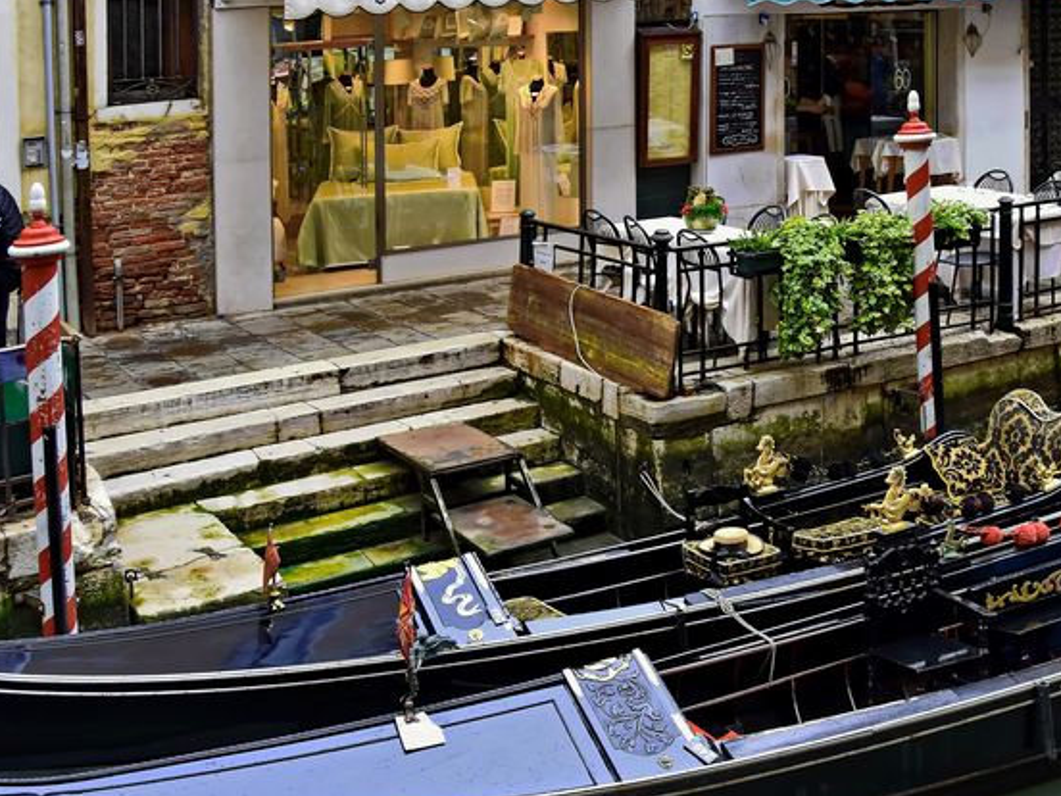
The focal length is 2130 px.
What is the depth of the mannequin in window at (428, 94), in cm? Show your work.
Edges: (429, 65), (423, 131)
Physical span ≈ 37.8 cm
Apparent span = √((429 - 423)² + (131 - 65)²) = 66 px
Depth = focal length · physical span / apparent span = 2130 · 37.8 / 66 = 1219.9 cm
